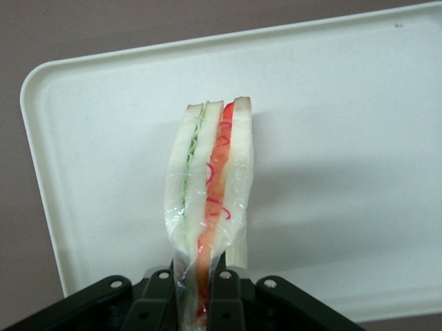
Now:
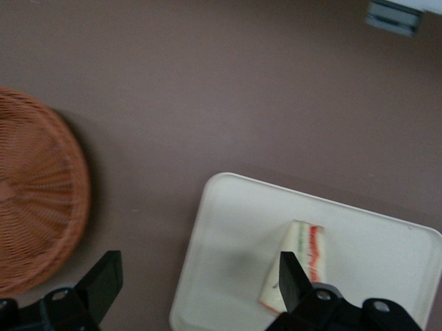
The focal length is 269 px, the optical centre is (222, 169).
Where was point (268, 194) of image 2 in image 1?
[131, 78]
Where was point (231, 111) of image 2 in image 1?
out of view
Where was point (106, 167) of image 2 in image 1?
out of view
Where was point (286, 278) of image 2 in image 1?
on the gripper
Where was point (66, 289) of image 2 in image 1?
on the gripper
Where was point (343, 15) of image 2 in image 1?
out of view
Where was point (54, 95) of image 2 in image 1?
out of view
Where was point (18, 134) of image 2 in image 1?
out of view
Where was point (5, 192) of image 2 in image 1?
out of view
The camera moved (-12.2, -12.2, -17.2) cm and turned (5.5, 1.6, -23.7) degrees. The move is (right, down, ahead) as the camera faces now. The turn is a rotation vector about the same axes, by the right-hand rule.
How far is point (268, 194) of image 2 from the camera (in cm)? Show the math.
Match in image 1: (131, 78)
Lens distortion: small
With the camera's turn undone = (131, 78) rotated by (-5.5, -1.6, 23.7) degrees = (164, 75)
Disparity in y = 75 - 194 = -119 px
Pixels from centre = 75 - 169 = -94 px
Depth = (focal length * move down - pixels from centre * move ahead) / disparity = (269 * (-12.2) - (-94) * (-17.2)) / (-119) = (-3281.8 - 1616.8) / (-119) = -4898.6 / (-119) = 41.2 cm
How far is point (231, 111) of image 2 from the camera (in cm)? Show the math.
Match in image 1: out of view, so can't triangulate
Depth by eye ≈ 40.9 cm
